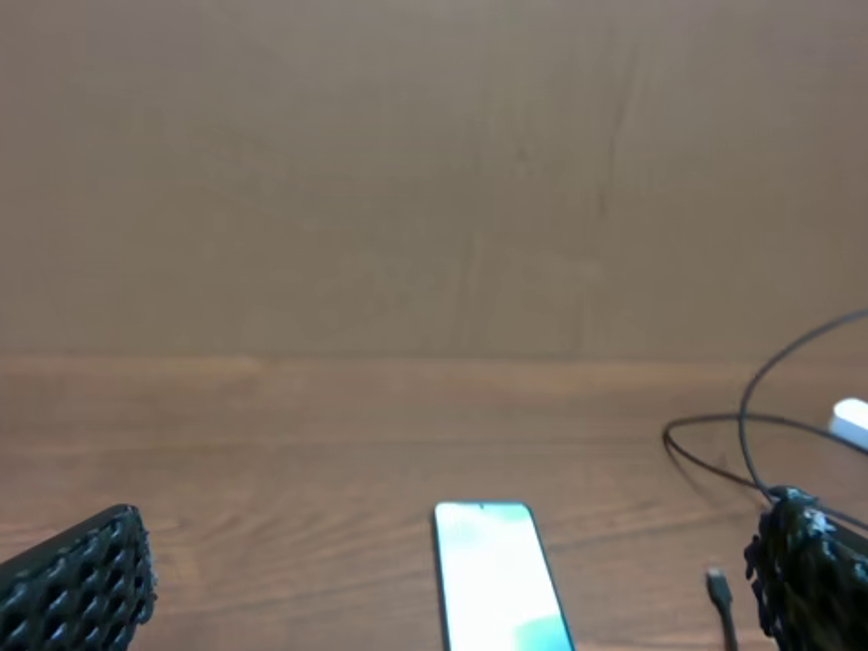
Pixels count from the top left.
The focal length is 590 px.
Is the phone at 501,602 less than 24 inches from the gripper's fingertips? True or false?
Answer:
True.
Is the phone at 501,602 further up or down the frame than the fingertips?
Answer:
Down.
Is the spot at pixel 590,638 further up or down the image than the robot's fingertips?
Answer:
Down.
